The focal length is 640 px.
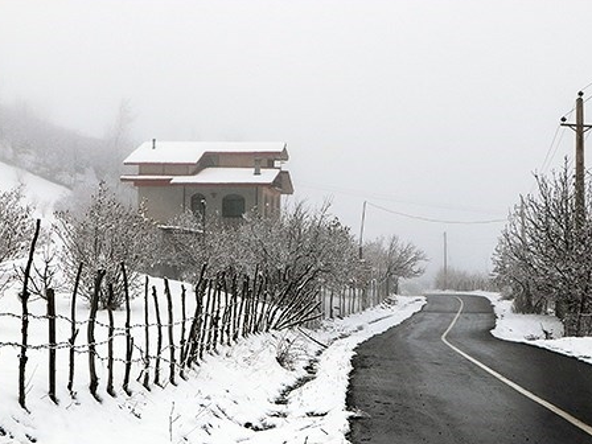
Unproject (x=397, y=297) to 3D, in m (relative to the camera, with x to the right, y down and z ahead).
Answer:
(11.31, 8.54, 71.42)

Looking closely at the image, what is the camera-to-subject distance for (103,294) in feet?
66.5

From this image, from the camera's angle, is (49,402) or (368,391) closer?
(49,402)

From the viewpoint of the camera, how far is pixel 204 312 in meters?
11.7

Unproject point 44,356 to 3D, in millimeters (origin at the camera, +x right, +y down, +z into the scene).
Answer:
(-3412, 1822, 8661)

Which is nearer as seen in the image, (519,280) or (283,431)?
(283,431)

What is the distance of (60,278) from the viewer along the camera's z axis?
23095mm

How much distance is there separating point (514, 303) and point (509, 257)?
25.4 feet

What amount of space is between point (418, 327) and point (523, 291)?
57.0ft

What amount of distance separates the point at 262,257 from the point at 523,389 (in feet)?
60.6

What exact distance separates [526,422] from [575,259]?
57.0 ft

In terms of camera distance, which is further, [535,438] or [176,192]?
[176,192]

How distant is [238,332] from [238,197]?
4003 centimetres

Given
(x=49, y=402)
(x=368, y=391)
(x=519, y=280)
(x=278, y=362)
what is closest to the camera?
(x=49, y=402)

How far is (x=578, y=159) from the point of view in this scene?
914 inches

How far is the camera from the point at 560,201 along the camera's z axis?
24.9 m

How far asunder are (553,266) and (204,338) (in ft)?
56.6

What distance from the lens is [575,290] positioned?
936 inches

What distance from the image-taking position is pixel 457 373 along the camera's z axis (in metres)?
12.8

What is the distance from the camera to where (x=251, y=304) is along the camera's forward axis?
53.0 ft

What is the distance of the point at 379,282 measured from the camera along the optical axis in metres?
59.5

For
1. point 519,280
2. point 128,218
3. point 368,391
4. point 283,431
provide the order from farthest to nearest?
point 519,280
point 128,218
point 368,391
point 283,431

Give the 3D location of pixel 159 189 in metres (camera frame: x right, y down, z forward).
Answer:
(-11.73, -2.74, 55.18)
